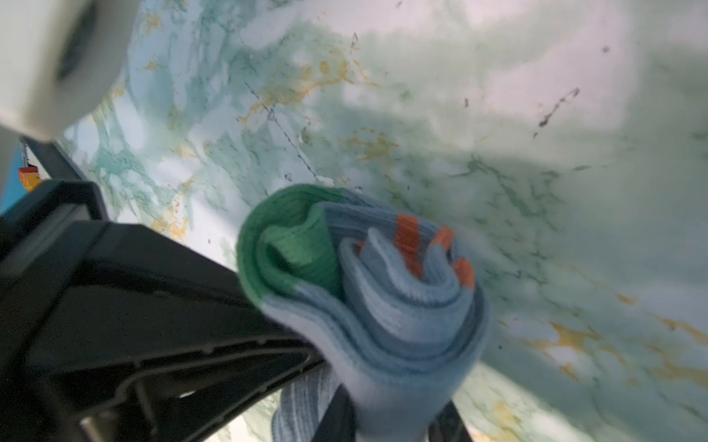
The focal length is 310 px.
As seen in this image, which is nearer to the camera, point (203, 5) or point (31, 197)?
point (31, 197)

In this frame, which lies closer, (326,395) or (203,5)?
(326,395)

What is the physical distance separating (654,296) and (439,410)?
2.46 inches

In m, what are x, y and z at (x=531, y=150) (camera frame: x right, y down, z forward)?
(0.052, -0.019, 0.085)

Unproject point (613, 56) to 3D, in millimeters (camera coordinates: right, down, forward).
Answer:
(65, -39, 70)

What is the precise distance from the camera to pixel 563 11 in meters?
0.076

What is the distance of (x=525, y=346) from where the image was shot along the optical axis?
0.094m

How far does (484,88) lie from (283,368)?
0.365ft

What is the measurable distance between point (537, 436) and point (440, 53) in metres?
0.124

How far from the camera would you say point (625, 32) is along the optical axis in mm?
68

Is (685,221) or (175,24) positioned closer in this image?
(685,221)

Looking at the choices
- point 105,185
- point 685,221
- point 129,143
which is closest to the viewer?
point 685,221

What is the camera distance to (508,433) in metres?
0.103

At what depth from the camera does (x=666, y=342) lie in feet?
0.235

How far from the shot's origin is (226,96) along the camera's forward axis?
0.561 ft

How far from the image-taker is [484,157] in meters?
0.094

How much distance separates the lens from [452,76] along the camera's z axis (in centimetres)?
9.6

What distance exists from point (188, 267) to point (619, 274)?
0.414 ft

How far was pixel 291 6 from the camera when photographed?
133mm

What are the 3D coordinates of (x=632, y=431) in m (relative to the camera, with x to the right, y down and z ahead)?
(0.080, 0.057, 0.079)

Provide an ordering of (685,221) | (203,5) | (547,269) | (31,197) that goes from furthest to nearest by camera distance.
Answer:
1. (203,5)
2. (31,197)
3. (547,269)
4. (685,221)

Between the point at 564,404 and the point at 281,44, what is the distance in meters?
0.169

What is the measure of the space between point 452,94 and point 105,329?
11.1 cm
